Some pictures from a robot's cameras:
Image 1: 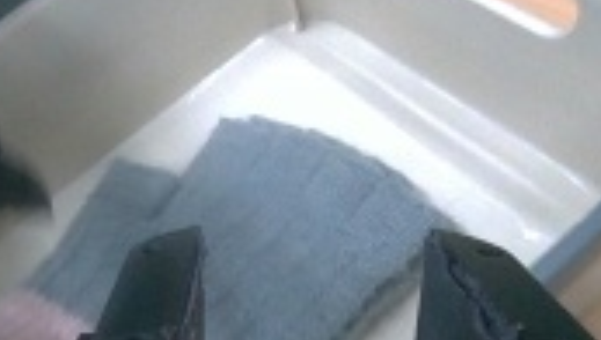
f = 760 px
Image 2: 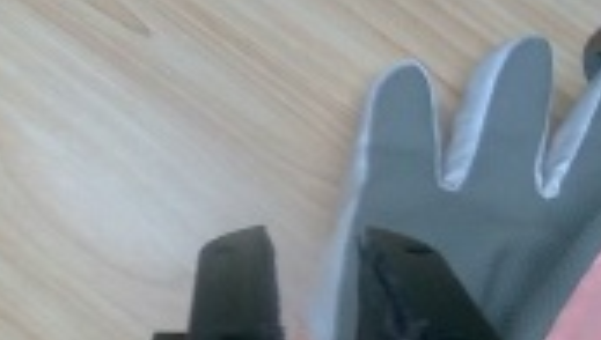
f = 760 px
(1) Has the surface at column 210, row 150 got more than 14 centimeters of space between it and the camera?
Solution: yes
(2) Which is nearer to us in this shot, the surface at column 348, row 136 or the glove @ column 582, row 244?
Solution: glove @ column 582, row 244
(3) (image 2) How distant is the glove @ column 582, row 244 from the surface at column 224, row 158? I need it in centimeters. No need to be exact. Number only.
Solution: 11
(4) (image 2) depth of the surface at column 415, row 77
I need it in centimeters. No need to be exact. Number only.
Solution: 24
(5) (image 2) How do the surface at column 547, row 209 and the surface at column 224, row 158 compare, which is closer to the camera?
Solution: surface at column 547, row 209
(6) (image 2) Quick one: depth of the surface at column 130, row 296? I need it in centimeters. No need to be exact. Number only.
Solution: 21
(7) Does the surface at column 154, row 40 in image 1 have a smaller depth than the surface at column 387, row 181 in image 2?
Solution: no
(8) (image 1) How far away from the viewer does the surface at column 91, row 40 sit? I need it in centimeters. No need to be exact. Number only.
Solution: 28
